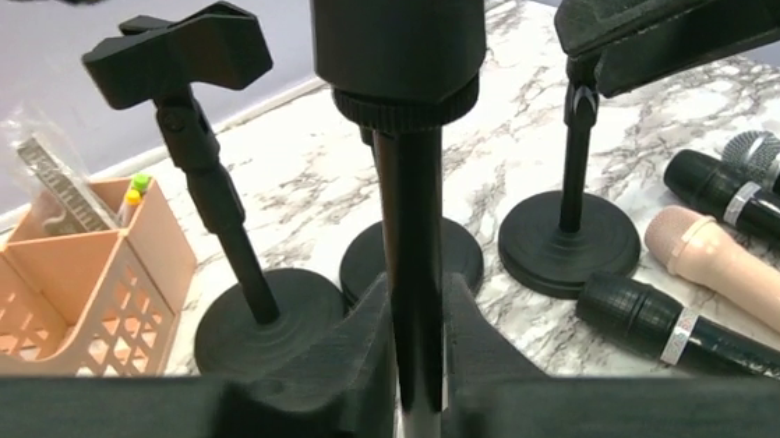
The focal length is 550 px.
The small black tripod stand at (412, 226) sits 58 millimeters from the gripper's fingertips.
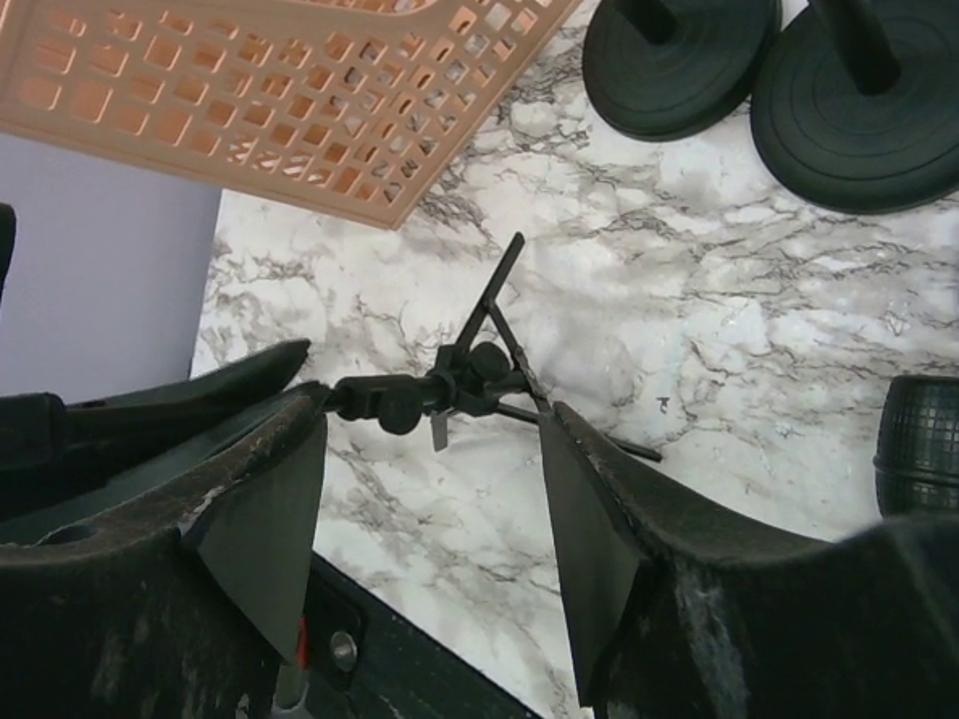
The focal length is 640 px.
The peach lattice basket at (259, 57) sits 267 millimeters from the gripper's fingertips.
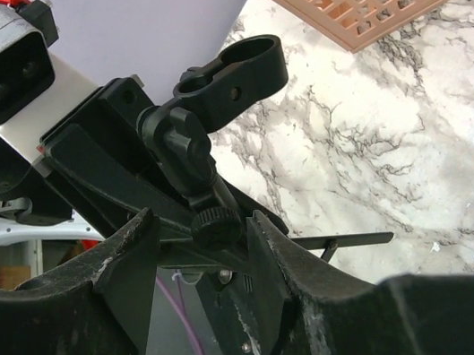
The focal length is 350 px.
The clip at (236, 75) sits 60 millimeters from the gripper's fingertips.
